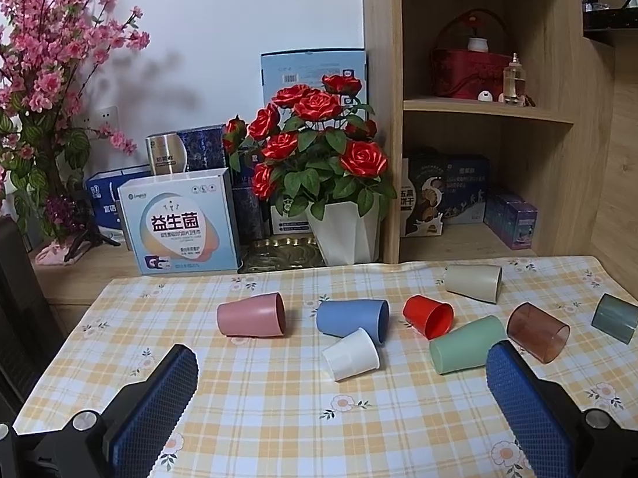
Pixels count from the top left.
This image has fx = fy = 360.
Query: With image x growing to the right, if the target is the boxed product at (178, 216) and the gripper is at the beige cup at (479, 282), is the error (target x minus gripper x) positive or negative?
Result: negative
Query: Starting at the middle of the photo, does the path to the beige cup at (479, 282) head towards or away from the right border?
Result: towards
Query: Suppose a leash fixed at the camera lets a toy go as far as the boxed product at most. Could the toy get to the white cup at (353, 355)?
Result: yes
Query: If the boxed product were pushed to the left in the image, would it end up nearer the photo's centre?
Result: no
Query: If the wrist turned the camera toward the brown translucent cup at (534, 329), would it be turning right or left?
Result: right
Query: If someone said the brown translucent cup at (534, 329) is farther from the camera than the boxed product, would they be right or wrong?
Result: wrong
